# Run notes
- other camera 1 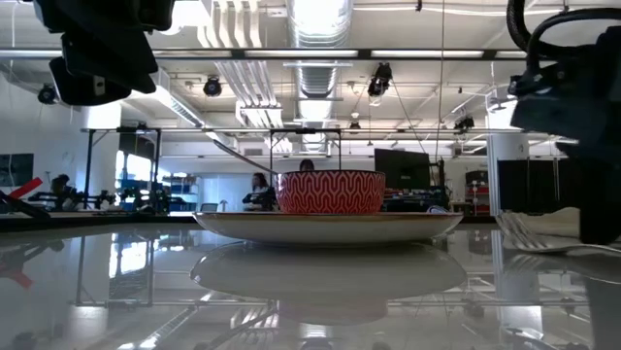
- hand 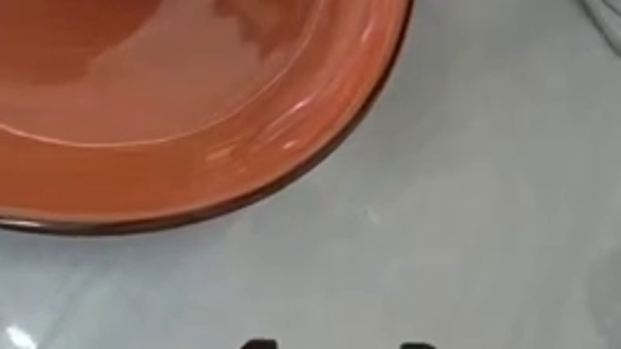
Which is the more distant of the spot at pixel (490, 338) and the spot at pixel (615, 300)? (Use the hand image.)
spot at pixel (615, 300)
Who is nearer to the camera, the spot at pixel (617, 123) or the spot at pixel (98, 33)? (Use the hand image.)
spot at pixel (98, 33)
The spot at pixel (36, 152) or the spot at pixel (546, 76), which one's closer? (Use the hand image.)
spot at pixel (36, 152)
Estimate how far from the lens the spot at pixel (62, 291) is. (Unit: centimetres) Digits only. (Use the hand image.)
22.1
